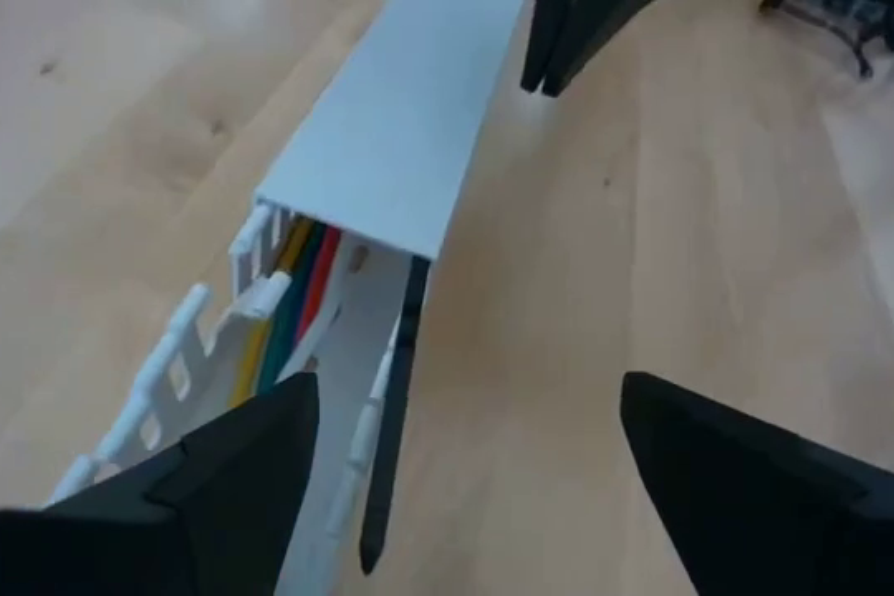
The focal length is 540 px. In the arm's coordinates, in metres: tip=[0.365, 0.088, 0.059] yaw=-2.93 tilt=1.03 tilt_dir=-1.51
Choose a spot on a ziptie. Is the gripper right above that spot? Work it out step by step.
Ziptie: at (391, 413)
Where the gripper would land: (420, 487)
Offset right in the picture ≈ -0.016 m
Offset up in the picture ≈ -0.001 m
Picture right, in the arm's axes = (cos(yaw), sin(yaw)) = (cos(-2.93), sin(-2.93)) = (-0.978, -0.210)
Picture up, in the arm's axes = (-sin(yaw), cos(yaw)) = (0.210, -0.978)
Move = offset right * picture right + offset up * picture up = -0.016 * (-0.978, -0.210) + (-0.001) * (0.210, -0.978) = (0.015, 0.004) m
Goal = tip + move = (0.365, 0.088) + (0.015, 0.004) = (0.380, 0.092) m
Length of the move = sqrt(0.015^2 + 0.004^2) = 0.016 m
Lined up (within 0.02 m)? 0.016 < 0.02, so yes
